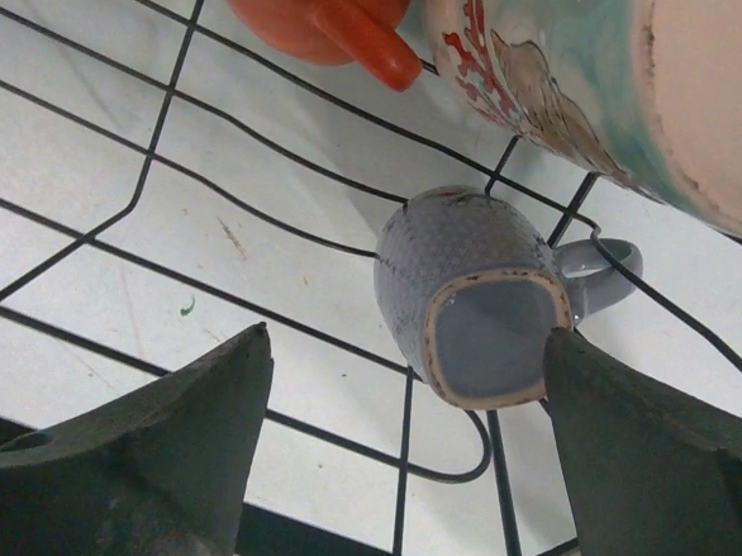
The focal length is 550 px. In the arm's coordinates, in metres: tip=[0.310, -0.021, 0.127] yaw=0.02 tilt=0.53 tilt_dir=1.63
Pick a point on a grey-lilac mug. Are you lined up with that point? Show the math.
Grey-lilac mug: pixel (467, 289)
Where the gripper would land: (407, 322)
Error right in the picture ≈ 0.016 m
Error up in the picture ≈ 0.012 m
Picture right, in the arm's axes = (cos(yaw), sin(yaw)) = (cos(0.02), sin(0.02)) = (1.000, 0.020)
Picture up, in the arm's axes = (-sin(yaw), cos(yaw)) = (-0.020, 1.000)
Move = error right × picture right + error up × picture up = 0.016 × (1.000, 0.020) + 0.012 × (-0.020, 1.000) = (0.016, 0.012) m
New position = tip + move = (0.310, -0.021) + (0.016, 0.012) = (0.326, -0.009) m
Length of the move = √(0.016² + 0.012²) = 0.02000 m
Lined up (within 0.02 m)? 0.02000 ≥ 0.02, so no
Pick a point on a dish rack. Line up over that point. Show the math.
Dish rack: pixel (169, 93)
Where the gripper would land: (407, 322)
Error right in the picture ≈ -0.107 m
Error up in the picture ≈ 0.059 m
Picture right, in the arm's axes = (cos(yaw), sin(yaw)) = (cos(0.02), sin(0.02)) = (1.000, 0.020)
Picture up, in the arm's axes = (-sin(yaw), cos(yaw)) = (-0.020, 1.000)
Move = error right × picture right + error up × picture up = -0.107 × (1.000, 0.020) + 0.059 × (-0.020, 1.000) = (-0.108, 0.057) m
New position = tip + move = (0.310, -0.021) + (-0.108, 0.057) = (0.202, 0.036) m
Length of the move = √((-0.108)² + 0.057²) = 0.122 m
Lined up already (within 0.02 m)? 0.122 ≥ 0.02, so no
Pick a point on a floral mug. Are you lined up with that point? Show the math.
Floral mug: pixel (555, 86)
Where the gripper would land: (407, 322)
Error right in the picture ≈ 0.028 m
Error up in the picture ≈ 0.065 m
Picture right, in the arm's axes = (cos(yaw), sin(yaw)) = (cos(0.02), sin(0.02)) = (1.000, 0.020)
Picture up, in the arm's axes = (-sin(yaw), cos(yaw)) = (-0.020, 1.000)
Move = error right × picture right + error up × picture up = 0.028 × (1.000, 0.020) + 0.065 × (-0.020, 1.000) = (0.027, 0.066) m
New position = tip + move = (0.310, -0.021) + (0.027, 0.066) = (0.337, 0.045) m
Length of the move = √(0.027² + 0.066²) = 0.071 m
Lined up (within 0.02 m)? 0.071 ≥ 0.02, so no
